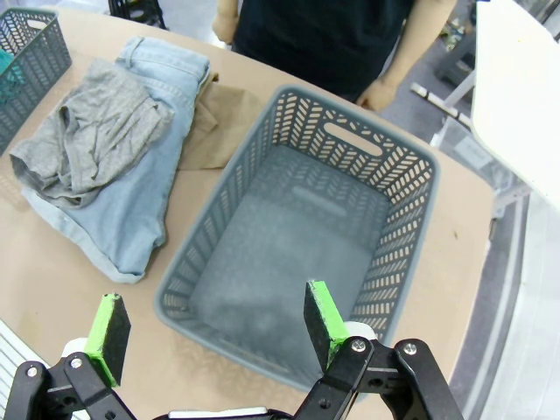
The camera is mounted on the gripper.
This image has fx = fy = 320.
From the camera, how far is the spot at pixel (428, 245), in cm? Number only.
42.1
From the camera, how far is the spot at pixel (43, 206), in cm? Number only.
32.8
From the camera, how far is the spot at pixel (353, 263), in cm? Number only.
40.6
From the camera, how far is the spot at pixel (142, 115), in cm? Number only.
37.1
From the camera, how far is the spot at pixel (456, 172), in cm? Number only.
46.6
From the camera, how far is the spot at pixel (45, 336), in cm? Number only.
35.5
